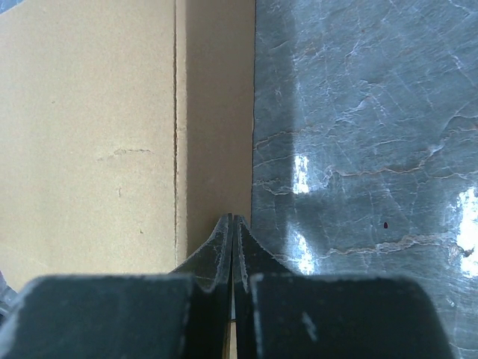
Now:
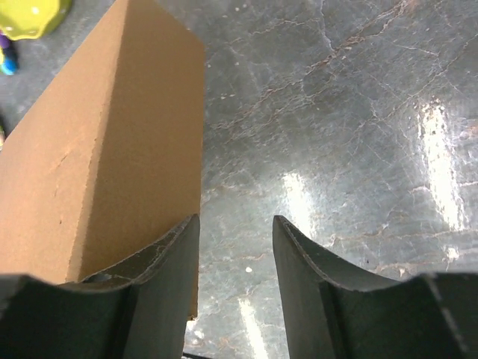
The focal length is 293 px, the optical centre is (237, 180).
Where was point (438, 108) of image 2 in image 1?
out of view
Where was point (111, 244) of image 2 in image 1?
moved
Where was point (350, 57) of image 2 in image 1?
out of view
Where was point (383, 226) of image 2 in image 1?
[431, 149]
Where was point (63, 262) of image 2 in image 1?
moved
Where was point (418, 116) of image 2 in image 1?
out of view
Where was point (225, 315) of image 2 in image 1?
hidden
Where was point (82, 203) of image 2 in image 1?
moved
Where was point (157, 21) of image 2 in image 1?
out of view
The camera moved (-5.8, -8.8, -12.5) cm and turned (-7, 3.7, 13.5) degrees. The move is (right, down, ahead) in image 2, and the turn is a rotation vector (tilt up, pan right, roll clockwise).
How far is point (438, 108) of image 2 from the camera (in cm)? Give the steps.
In image 1: out of view, so can't triangulate
Depth ≈ 21.0 cm
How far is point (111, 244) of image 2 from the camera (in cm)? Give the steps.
In image 1: it moved, so can't triangulate
Depth ≈ 12.0 cm
